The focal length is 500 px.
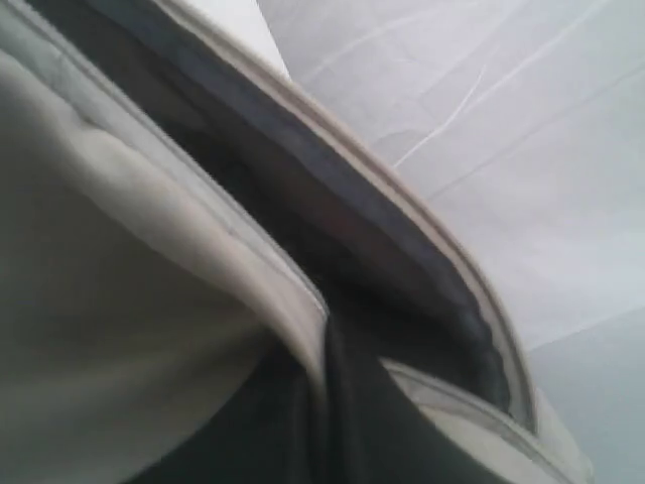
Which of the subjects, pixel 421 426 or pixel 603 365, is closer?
pixel 421 426

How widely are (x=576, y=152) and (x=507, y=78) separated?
9.2 cm

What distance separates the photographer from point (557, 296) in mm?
425

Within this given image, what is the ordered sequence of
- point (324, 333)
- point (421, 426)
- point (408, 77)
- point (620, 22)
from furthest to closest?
point (408, 77), point (620, 22), point (324, 333), point (421, 426)

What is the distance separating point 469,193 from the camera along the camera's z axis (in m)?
0.49

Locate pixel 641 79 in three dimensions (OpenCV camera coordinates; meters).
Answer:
(0.245, -0.110, 0.384)

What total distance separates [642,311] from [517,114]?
192 mm

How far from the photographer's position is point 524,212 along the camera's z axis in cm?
45.5

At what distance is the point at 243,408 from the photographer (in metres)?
0.08

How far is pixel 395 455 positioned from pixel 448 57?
480 mm

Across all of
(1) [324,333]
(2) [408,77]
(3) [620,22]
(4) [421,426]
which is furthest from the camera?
(2) [408,77]

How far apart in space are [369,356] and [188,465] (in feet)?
0.14

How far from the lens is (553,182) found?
43.9 cm

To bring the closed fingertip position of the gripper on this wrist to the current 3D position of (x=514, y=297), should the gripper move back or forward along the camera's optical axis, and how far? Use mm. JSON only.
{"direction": "forward", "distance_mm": 326}

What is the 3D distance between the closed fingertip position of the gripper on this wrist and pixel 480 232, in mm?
395

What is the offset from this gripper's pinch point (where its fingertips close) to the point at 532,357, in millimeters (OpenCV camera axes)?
(184, 85, 314)

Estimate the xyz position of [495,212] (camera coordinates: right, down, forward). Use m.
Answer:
(0.165, -0.010, 0.474)

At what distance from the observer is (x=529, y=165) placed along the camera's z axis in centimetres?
45.1

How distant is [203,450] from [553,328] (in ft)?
1.38

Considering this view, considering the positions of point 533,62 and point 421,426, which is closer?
point 421,426

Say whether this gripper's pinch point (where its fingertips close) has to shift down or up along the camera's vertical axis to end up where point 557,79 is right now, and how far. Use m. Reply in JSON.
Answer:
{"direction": "up", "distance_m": 0.154}

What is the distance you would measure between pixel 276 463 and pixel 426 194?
471 mm

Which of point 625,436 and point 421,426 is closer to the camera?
point 421,426

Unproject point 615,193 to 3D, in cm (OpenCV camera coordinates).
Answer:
(23.8, -2.4, 40.7)

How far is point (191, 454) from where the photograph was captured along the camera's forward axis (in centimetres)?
6.3

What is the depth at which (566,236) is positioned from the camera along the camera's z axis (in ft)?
1.41

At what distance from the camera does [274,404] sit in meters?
0.08
